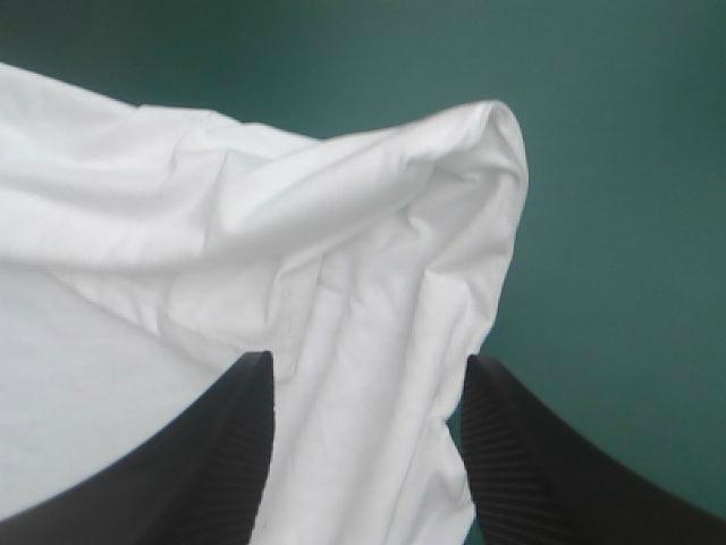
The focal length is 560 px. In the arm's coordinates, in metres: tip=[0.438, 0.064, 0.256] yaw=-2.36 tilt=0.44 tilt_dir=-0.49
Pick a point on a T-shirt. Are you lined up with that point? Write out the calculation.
T-shirt: at (227, 226)
Spot straight below the gripper: (406, 328)
Gap right in the picture ≈ -0.081 m
Gap up in the picture ≈ 0.047 m
Picture right, in the arm's axes = (cos(yaw), sin(yaw)) = (cos(-2.36), sin(-2.36)) = (-0.710, -0.704)
Picture up, in the arm's axes = (-sin(yaw), cos(yaw)) = (0.704, -0.710)
Move = gap right × picture right + gap up × picture up = -0.081 × (-0.710, -0.704) + 0.047 × (0.704, -0.710) = (0.091, 0.024) m
Target = tip + move = (0.438, 0.064) + (0.091, 0.024) = (0.529, 0.088) m
Length of the move = √(0.091² + 0.024²) = 0.094 m
Lined up (within 0.02 m)? 0.094 ≥ 0.02, so no
